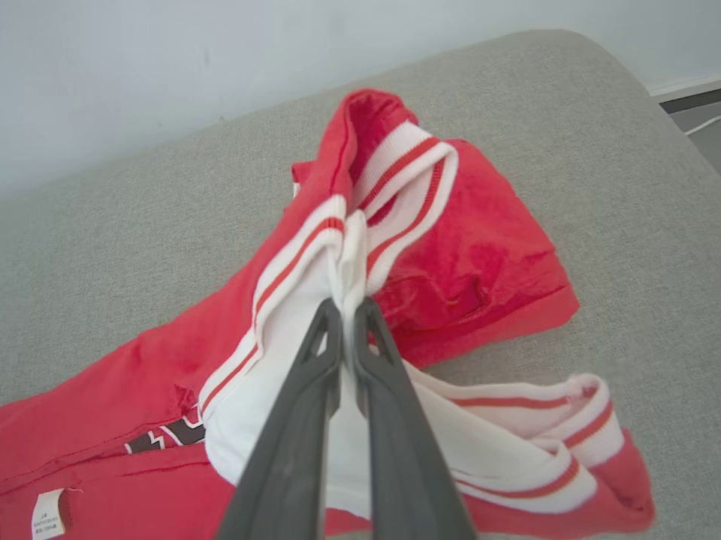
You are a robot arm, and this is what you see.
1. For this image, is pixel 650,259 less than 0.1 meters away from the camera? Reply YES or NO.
NO
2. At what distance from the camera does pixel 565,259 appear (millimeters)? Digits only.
256
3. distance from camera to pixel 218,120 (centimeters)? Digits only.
54.8
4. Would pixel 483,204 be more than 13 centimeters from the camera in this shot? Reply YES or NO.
YES
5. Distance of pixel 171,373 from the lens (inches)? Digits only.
9.9
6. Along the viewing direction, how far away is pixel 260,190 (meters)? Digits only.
0.334
